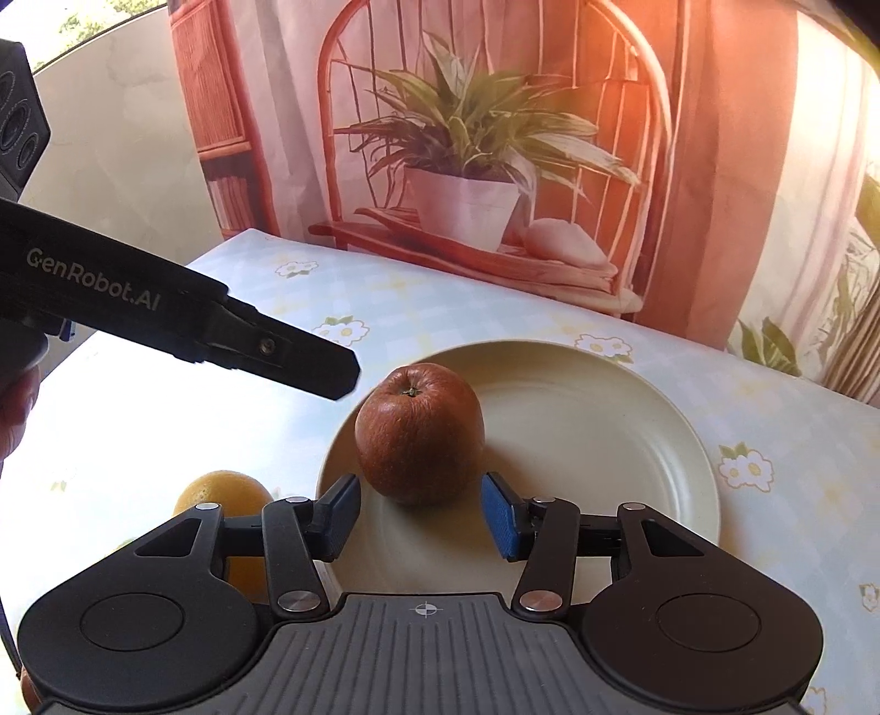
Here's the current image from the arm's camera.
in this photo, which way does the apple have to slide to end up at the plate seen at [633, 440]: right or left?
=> right
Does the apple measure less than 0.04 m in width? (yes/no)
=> no
